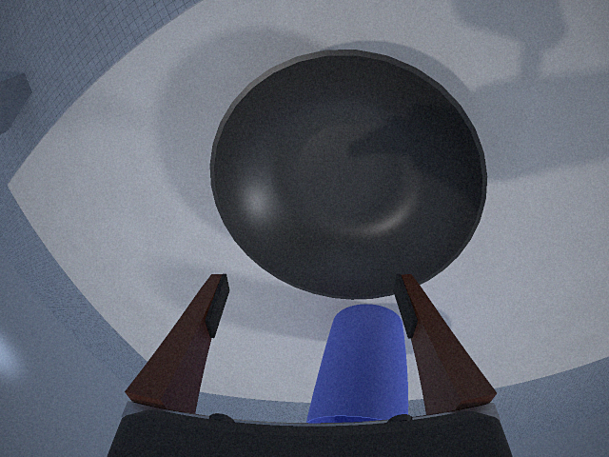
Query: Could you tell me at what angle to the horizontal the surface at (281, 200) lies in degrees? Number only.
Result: 31
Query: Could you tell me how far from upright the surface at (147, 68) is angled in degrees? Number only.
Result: 90
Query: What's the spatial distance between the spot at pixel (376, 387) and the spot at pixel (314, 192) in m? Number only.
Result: 0.154
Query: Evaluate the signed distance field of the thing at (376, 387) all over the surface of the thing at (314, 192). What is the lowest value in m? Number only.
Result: 0.048
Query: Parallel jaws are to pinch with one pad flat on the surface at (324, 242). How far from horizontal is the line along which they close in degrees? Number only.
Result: 54
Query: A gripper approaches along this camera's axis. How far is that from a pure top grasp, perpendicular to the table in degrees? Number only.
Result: 37
